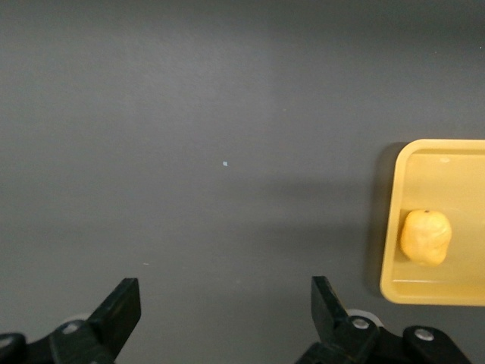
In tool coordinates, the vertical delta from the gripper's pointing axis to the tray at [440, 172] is 5.7 cm up.
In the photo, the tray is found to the right of the gripper.
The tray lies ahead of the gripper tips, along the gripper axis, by 28.5 cm.
